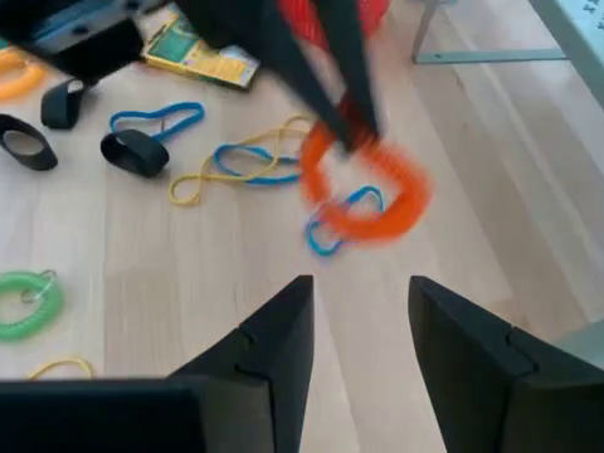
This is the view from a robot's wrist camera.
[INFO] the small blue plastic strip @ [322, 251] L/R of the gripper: left
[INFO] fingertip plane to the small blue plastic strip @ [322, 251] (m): 0.174
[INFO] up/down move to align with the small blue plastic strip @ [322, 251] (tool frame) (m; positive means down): 0.065
